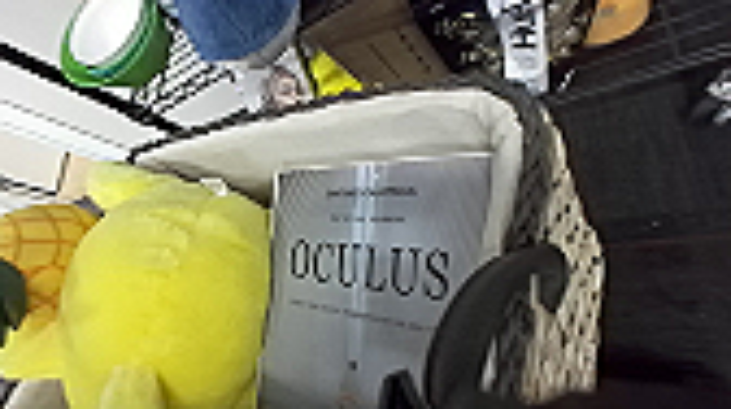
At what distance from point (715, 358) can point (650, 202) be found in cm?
27.3

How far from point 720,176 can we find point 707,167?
24 mm

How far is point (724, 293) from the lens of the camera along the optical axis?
0.613m

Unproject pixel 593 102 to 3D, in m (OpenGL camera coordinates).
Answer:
(0.510, 0.226, -0.806)

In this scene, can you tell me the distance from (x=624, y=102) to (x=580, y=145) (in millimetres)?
116

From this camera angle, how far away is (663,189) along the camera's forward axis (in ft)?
2.287

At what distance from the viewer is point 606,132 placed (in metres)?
0.776

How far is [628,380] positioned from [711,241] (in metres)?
0.277

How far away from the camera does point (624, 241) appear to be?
0.707 meters

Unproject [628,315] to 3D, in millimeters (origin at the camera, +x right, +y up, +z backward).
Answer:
(492, -193, -678)

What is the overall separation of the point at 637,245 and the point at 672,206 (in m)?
0.091

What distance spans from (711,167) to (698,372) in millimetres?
349

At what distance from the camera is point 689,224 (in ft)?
2.170

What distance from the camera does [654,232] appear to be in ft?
2.244

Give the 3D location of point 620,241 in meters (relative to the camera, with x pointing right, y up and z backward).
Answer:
(0.499, -0.063, -0.711)

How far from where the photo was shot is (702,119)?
68.9 centimetres

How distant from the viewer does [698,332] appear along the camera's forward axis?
61.9 centimetres

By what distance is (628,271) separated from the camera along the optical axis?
691 mm
